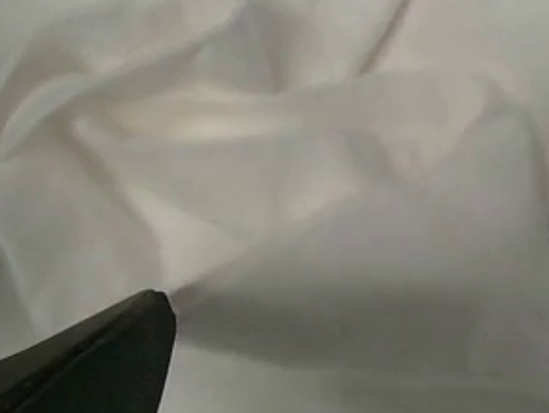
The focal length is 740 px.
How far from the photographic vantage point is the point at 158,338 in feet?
0.486

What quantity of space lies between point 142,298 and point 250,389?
109 mm

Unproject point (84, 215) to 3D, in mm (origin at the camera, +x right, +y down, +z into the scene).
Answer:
(-60, 3, 254)

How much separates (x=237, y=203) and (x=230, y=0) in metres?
0.060

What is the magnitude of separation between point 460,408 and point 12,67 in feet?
0.592

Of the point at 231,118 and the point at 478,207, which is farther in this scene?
the point at 231,118

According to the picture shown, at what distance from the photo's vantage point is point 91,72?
24.6 centimetres

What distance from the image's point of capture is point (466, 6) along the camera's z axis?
0.651ft

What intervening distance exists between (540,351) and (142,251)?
12.8cm

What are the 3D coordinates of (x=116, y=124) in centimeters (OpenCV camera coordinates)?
(-4.8, -2.6, 24.5)

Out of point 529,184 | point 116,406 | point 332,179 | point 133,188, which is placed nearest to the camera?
point 116,406

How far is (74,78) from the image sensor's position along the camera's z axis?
247 millimetres

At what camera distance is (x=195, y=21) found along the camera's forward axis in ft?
0.757

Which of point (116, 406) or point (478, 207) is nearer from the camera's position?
point (116, 406)

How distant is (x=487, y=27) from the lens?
0.197 metres

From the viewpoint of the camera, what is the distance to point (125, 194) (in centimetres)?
24.7

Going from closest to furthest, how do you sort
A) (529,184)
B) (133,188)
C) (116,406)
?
(116,406) < (529,184) < (133,188)

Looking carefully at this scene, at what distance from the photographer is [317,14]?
21.5 cm

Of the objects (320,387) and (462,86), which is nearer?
(462,86)

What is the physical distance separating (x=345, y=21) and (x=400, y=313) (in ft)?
0.280

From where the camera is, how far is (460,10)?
0.199m

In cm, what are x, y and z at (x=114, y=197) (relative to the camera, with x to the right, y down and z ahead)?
(-5.0, -0.3, 24.9)
